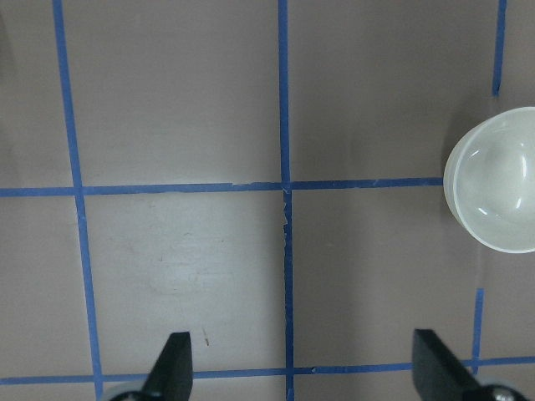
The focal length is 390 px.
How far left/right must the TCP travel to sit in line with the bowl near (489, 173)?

Right: 247 mm

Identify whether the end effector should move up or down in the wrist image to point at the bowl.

Up

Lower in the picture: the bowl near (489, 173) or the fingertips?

The fingertips

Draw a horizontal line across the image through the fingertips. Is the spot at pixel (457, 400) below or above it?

Below

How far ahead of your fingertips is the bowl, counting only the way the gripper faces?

312 mm

